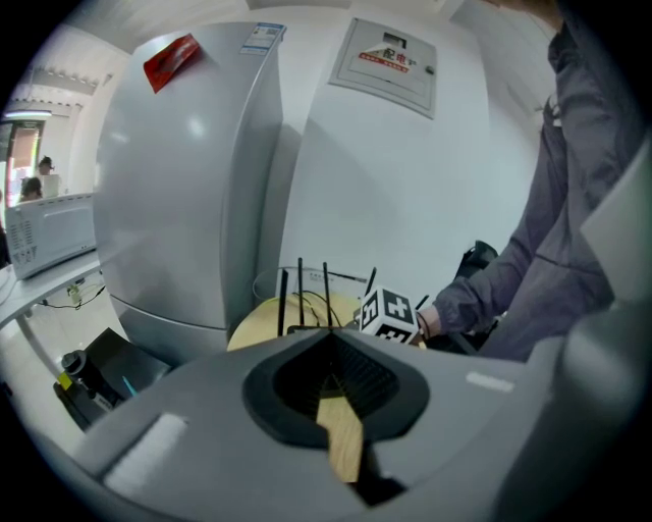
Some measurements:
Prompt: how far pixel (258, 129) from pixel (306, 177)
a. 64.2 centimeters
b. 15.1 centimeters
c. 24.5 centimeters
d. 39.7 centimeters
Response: c. 24.5 centimeters

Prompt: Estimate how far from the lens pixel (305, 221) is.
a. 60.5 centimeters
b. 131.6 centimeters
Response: a. 60.5 centimeters

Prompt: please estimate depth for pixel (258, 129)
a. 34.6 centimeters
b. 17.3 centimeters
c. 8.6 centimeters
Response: a. 34.6 centimeters

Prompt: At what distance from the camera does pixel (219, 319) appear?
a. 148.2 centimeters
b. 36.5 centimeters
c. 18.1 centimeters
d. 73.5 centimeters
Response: b. 36.5 centimeters

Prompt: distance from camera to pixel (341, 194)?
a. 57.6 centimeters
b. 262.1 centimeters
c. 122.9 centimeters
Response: a. 57.6 centimeters

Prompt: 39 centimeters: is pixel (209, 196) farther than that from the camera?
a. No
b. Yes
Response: a. No

